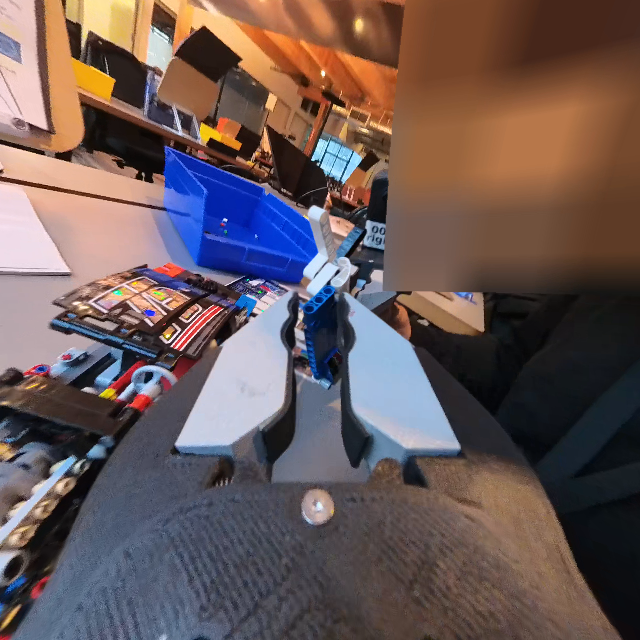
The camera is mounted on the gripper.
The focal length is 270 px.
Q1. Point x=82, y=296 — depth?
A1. 5.5 inches.

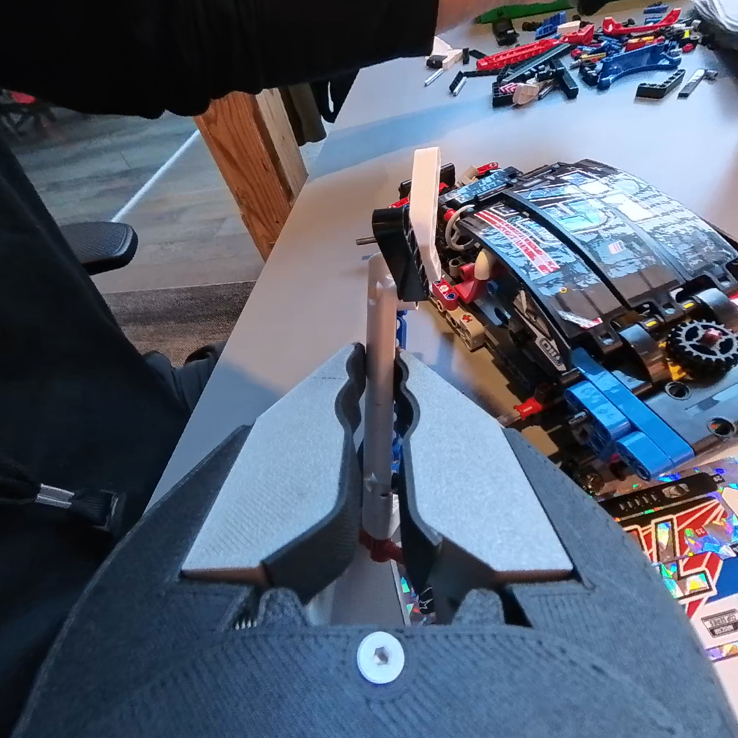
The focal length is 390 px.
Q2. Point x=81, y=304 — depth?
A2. 10.9 inches.

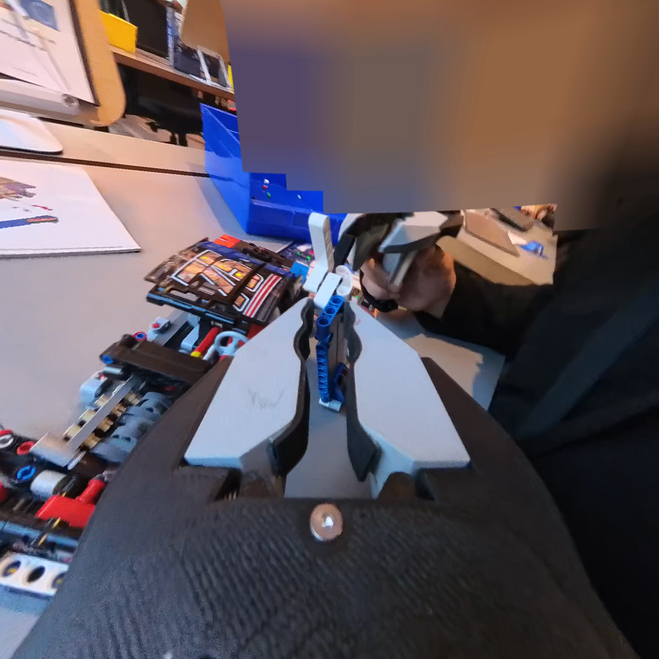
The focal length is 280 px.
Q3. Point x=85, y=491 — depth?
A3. 4.3 inches.

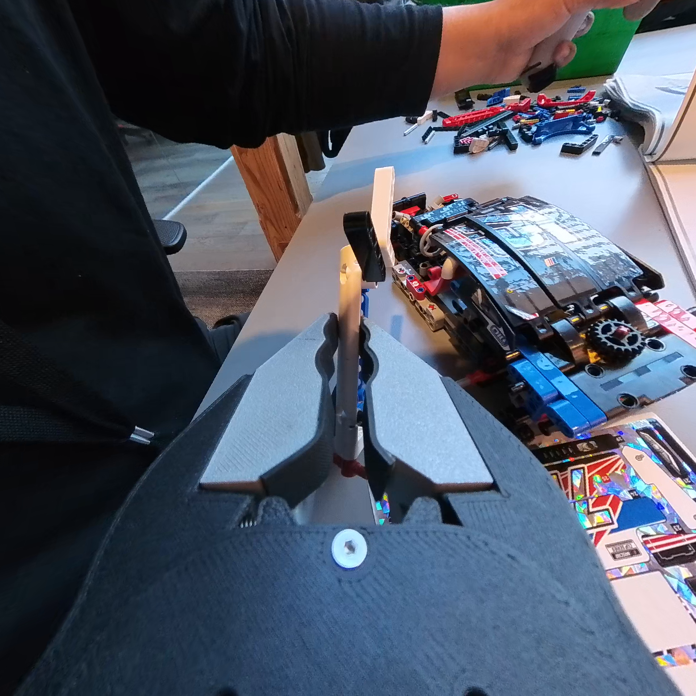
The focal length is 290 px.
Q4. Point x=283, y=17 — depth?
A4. 10.4 inches.

